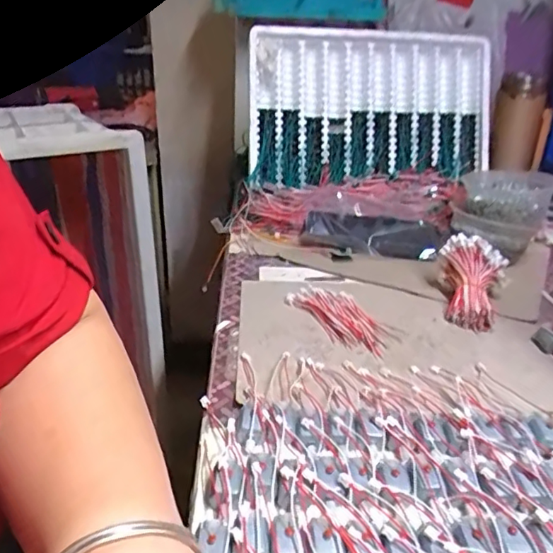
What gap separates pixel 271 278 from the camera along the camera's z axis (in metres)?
0.592

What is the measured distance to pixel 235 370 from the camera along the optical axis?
0.438 m

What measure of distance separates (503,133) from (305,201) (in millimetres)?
507

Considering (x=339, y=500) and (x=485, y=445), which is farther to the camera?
(x=485, y=445)

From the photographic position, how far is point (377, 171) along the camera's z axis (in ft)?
2.568

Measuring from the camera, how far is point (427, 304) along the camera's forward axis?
545mm

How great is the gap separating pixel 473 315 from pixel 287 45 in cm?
48.0

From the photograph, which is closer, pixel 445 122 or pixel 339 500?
pixel 339 500

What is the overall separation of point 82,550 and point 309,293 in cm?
37.0

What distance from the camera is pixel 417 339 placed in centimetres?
49.3

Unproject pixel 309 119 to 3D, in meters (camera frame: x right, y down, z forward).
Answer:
(0.047, -0.226, 0.772)

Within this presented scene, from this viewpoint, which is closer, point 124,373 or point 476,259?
point 124,373

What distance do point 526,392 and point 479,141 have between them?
53.2 centimetres

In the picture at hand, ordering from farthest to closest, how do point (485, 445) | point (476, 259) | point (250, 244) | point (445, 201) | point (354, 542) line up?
point (445, 201) → point (250, 244) → point (476, 259) → point (485, 445) → point (354, 542)

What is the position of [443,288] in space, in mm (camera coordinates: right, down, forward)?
(180, 13, 581)

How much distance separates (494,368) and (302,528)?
23.5cm

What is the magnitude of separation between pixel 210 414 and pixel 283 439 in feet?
0.226

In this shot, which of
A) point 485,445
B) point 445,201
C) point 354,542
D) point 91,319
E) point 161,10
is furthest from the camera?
point 161,10

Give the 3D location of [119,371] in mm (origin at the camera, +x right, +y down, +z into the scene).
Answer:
(-85, 52, 293)

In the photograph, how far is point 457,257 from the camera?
0.547 m

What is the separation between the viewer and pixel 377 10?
0.975m

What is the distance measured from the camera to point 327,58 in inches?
30.59

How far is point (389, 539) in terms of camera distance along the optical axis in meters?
0.279
